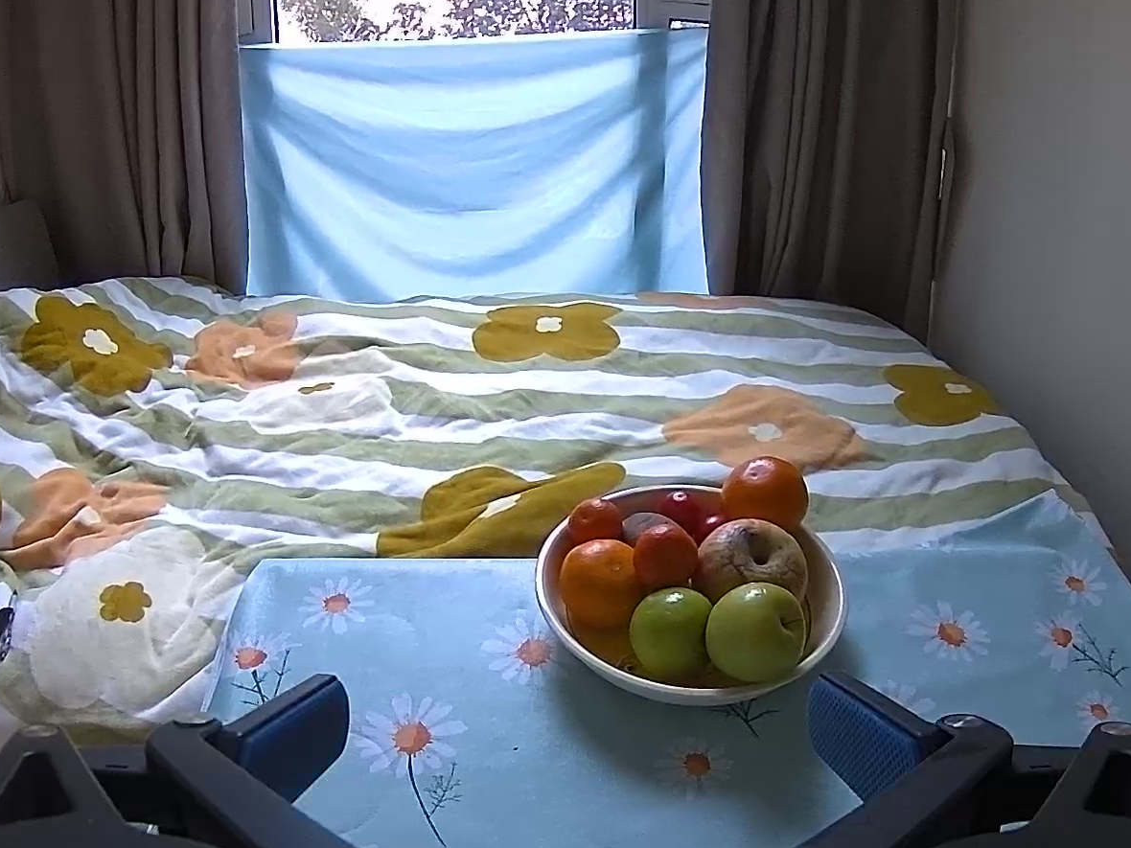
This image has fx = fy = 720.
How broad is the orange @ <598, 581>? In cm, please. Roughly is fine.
5 cm
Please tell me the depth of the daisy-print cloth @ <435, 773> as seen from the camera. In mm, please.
372 mm
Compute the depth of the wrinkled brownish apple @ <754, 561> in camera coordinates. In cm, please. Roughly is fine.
42 cm
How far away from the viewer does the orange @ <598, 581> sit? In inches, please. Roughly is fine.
17 in
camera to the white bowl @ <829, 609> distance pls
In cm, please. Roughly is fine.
44 cm
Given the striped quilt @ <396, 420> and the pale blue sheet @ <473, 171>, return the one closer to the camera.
The striped quilt
